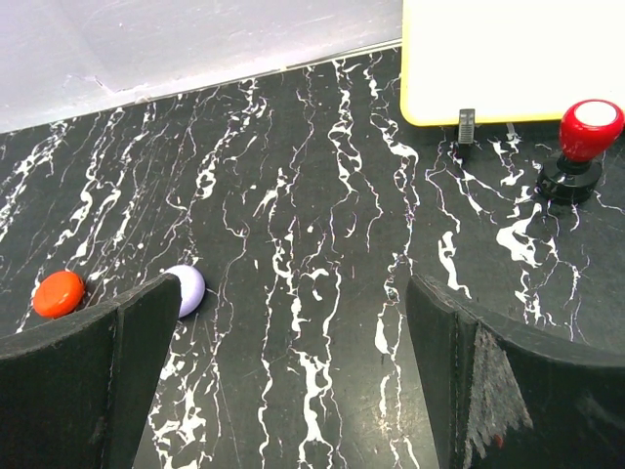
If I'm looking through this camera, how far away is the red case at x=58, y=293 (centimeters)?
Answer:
Looks like 37.6 centimeters.
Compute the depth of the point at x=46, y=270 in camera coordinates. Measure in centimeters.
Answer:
Estimated at 42.8 centimeters.
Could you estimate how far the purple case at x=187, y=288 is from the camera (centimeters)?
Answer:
Estimated at 33.8 centimeters.
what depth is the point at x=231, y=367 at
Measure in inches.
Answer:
12.1 inches, roughly.
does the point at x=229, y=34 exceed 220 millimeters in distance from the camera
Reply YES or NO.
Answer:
YES
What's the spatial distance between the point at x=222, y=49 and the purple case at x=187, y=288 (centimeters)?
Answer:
About 35.6 centimeters.
